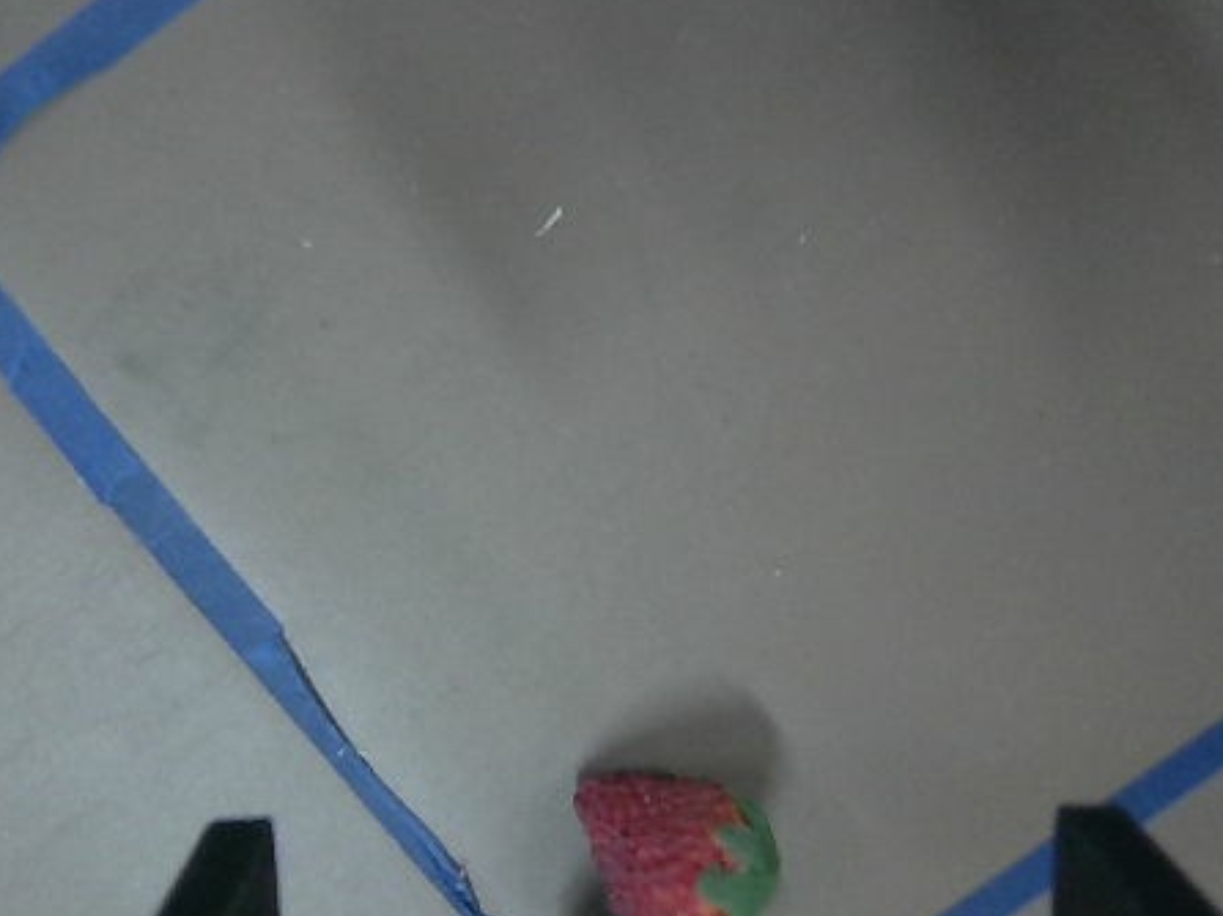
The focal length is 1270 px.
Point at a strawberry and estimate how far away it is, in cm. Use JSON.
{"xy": [686, 859], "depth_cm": 22.8}
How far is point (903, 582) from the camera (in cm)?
24.5
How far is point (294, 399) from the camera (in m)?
0.228
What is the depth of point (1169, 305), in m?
0.238
